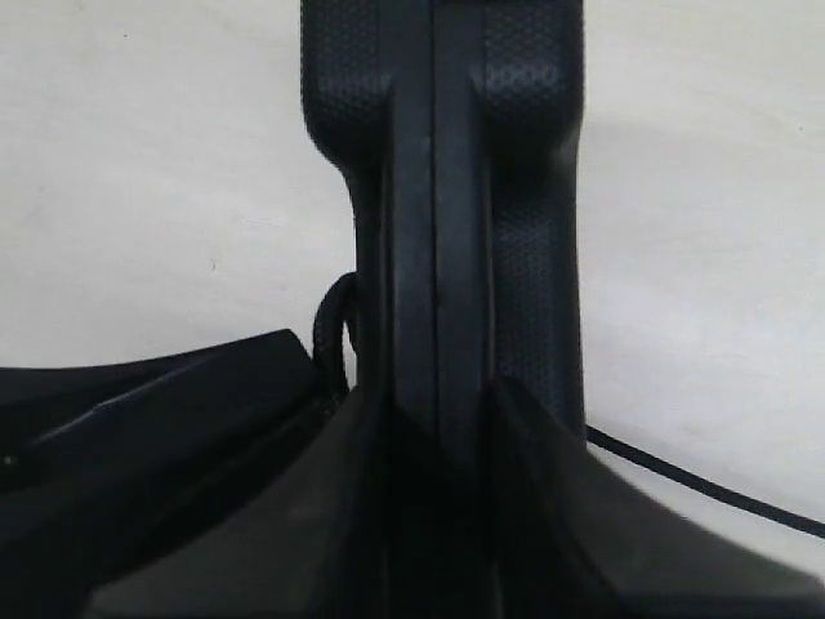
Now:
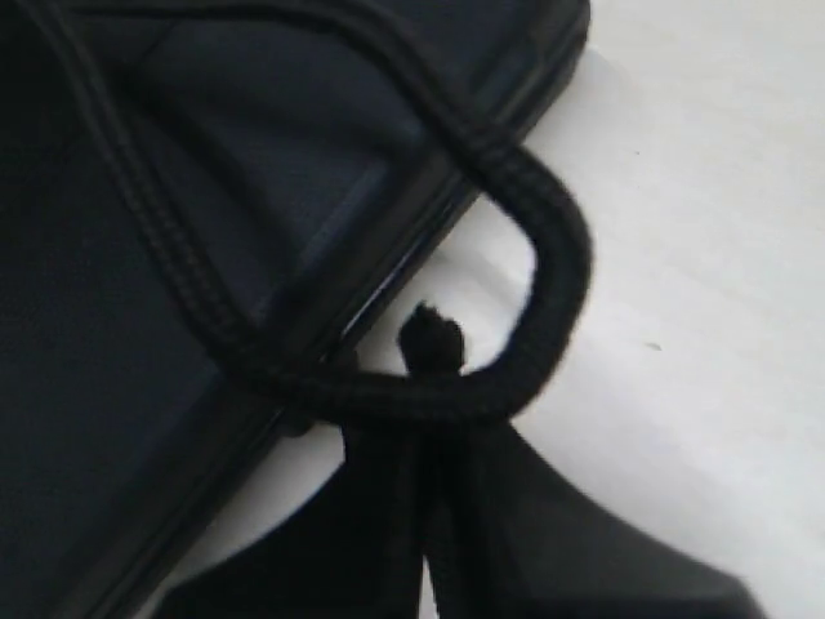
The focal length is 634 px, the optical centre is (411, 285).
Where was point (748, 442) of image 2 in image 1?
[651, 402]
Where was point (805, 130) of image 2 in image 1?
[620, 222]
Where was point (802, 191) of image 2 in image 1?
[630, 257]
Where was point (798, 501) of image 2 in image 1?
[685, 422]
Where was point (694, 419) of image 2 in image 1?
[621, 401]
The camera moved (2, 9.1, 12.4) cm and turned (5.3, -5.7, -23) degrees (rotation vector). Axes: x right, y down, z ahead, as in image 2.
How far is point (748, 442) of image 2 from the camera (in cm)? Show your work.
In image 1: (651, 402)
Lens distortion: small
Without the rotation = (651, 402) rotated by (-5.3, 5.7, 23) degrees = (650, 573)
Disparity in y = 573 − 442 = 131 px
Pixels from centre = 573 − 285 = 288 px
Depth = (focal length × move down − pixels from centre × move ahead) / disparity = (634 × 9.1 − 288 × 12.4) / 131 = (5769.4 − 3571.2) / 131 = 2198.2 / 131 = 16.8 cm
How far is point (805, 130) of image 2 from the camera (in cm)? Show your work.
In image 1: (620, 222)
Lens distortion: small
Without the rotation = (620, 222) rotated by (-5.3, 5.7, 23) degrees = (688, 381)
Disparity in y = 381 − 130 = 251 px
Pixels from centre = 381 − 285 = 96 px
Depth = (focal length × move down − pixels from centre × move ahead) / disparity = (634 × 9.1 − 96 × 12.4) / 251 = (5769.4 − 1190.4) / 251 = 4579 / 251 = 18.2 cm
